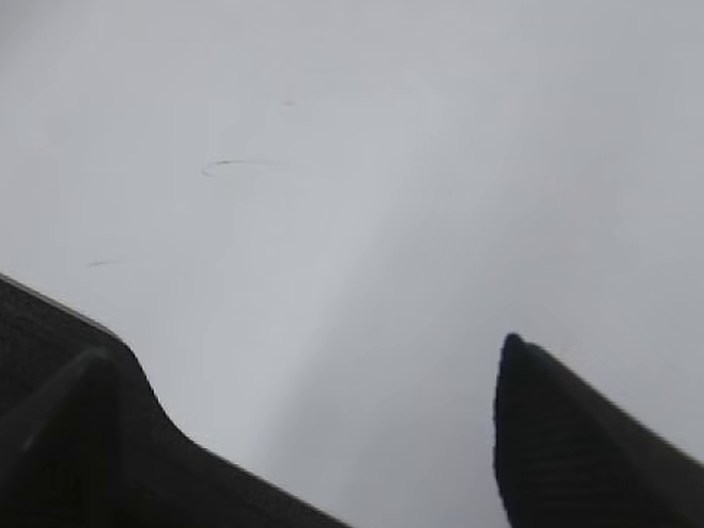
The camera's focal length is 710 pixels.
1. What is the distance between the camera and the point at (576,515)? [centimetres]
About 9.8 centimetres.
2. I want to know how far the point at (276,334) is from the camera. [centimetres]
Around 32.7 centimetres.
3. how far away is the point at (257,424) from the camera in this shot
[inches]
Approximately 12.3 inches.
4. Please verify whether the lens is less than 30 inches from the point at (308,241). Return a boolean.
true
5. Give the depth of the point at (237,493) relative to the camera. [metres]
About 1.012 metres from the camera.
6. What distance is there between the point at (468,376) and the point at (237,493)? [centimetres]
~77.0 centimetres
